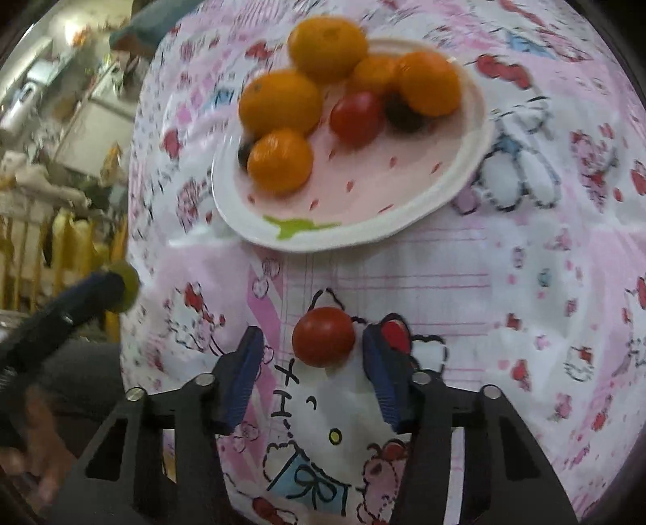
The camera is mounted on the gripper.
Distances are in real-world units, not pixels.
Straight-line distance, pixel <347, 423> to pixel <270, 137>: 17.3 centimeters.
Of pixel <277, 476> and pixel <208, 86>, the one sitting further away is pixel <208, 86>.
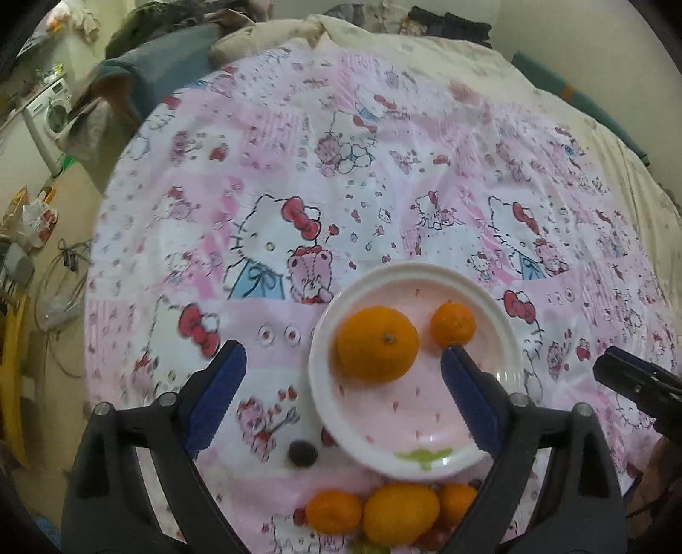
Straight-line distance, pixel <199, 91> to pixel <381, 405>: 47.2 centimeters.
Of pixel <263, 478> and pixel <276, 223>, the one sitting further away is pixel <276, 223>.
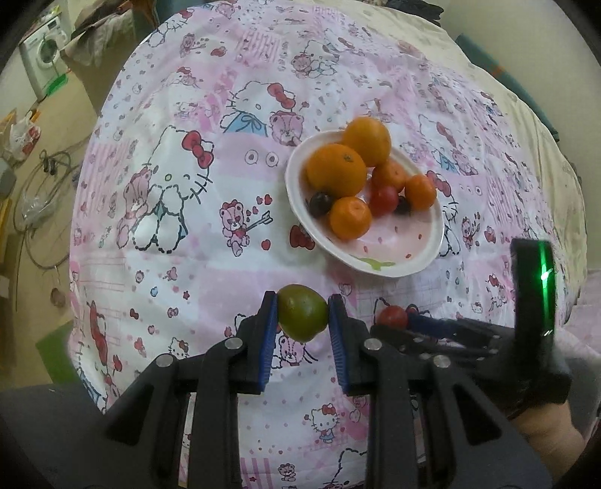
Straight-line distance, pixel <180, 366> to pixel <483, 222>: 42.7 centimeters.
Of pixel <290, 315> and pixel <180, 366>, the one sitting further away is pixel <290, 315>.
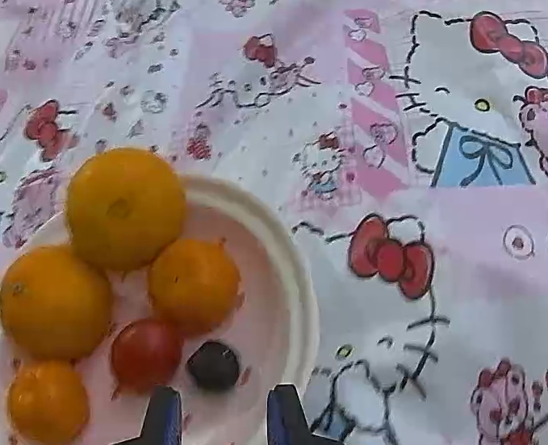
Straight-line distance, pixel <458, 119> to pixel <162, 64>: 20.1 centimeters.
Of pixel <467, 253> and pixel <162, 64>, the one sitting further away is pixel <162, 64>.
